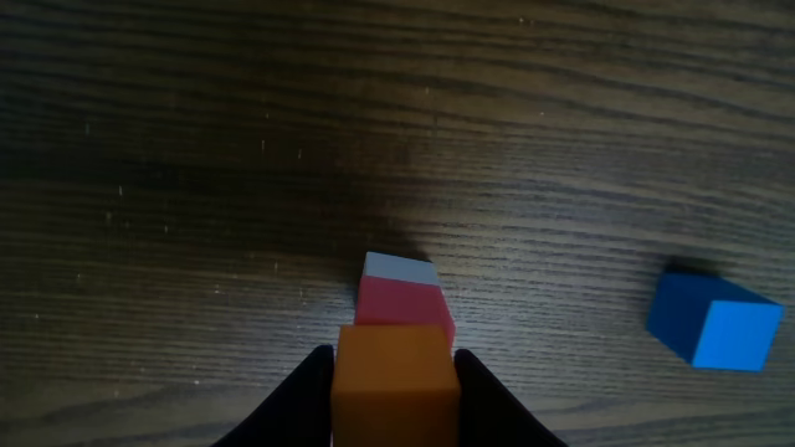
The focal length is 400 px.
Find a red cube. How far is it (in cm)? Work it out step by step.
Position in the image: (404, 302)
Edges: (360, 296), (451, 318)
Apparent size = sqrt((451 - 360)^2 + (318 - 296)^2) = 94 px
Actual size: about 2.8 cm
Distance from the camera = focal length * actual size / apparent size = 400 * 2.8 / 94 = 11.9 cm
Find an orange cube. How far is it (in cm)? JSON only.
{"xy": [394, 388], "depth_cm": 8.2}
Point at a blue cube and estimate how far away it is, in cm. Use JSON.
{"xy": [713, 324], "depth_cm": 13.7}
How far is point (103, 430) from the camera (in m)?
0.17
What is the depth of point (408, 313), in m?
0.11
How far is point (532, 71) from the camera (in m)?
0.14
